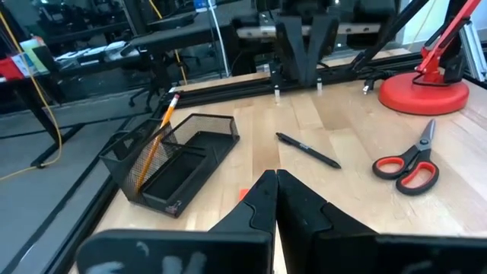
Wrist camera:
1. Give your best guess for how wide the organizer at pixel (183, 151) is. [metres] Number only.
0.141
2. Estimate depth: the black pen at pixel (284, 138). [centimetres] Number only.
45.8
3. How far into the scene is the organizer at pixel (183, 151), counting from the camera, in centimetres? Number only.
42.6
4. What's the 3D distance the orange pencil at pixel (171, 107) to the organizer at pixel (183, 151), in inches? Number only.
3.1
